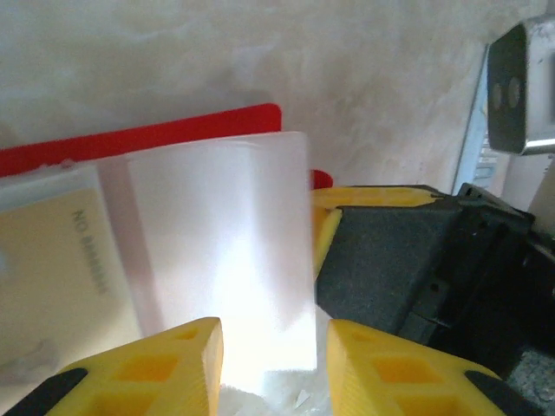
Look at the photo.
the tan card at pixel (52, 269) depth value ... 8.1 cm
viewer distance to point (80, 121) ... 9.1 cm
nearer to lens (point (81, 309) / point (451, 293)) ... point (81, 309)
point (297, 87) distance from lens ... 14.6 cm
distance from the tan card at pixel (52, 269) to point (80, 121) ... 3.9 cm
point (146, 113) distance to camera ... 10.3 cm
